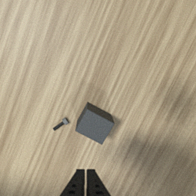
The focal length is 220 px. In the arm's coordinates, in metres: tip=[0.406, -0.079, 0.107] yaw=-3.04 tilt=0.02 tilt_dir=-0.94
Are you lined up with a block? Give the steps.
Block: pixel (94, 123)
Going straight down, the gripper lands at: (87, 123)
Error right in the image ~ 0.010 m
Error up in the image ~ 0.000 m
Image right, in the arm's axes = (cos(yaw), sin(yaw)) = (cos(-3.04), sin(-3.04)) = (-0.995, -0.101)
Image up, in the arm's axes = (-sin(yaw), cos(yaw)) = (0.101, -0.995)
Move = error right * image right + error up * image up = 0.010 * (-0.995, -0.101) + 0.000 * (0.101, -0.995) = (-0.010, -0.001) m
Goal = tip + move = (0.406, -0.079) + (-0.010, -0.001) = (0.396, -0.080) m
Length of the move = sqrt((-0.010)**2 + (-0.001)**2) = 0.010 m
Lined up (within 0.02 m)? 0.010 < 0.02, so yes
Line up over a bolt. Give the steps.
Bolt: pixel (61, 123)
Going straight down, the gripper lands at: (87, 123)
Error right in the image ~ -0.041 m
Error up in the image ~ -0.015 m
Image right, in the arm's axes = (cos(yaw), sin(yaw)) = (cos(-3.04), sin(-3.04)) = (-0.995, -0.101)
Image up, in the arm's axes = (-sin(yaw), cos(yaw)) = (0.101, -0.995)
Move = error right * image right + error up * image up = -0.041 * (-0.995, -0.101) + (-0.015) * (0.101, -0.995) = (0.039, 0.019) m
Goal = tip + move = (0.406, -0.079) + (0.039, 0.019) = (0.445, -0.060) m
Length of the move = sqrt(0.039**2 + 0.019**2) = 0.043 m
Already lined up (within 0.02 m)? 0.043 >= 0.02, so no
